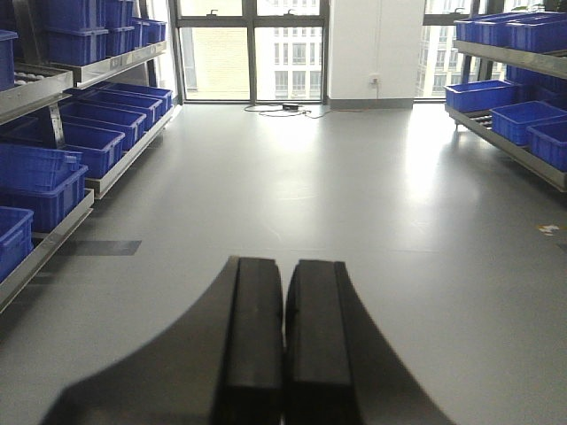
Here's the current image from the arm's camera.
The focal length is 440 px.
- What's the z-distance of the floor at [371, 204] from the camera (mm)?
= 2369
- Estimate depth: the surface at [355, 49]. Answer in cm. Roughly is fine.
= 444
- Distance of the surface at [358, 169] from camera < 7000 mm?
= yes
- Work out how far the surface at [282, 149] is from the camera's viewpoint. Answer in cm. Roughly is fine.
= 330
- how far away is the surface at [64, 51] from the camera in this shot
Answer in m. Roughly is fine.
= 1.91
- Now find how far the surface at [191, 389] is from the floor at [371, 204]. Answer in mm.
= 2360
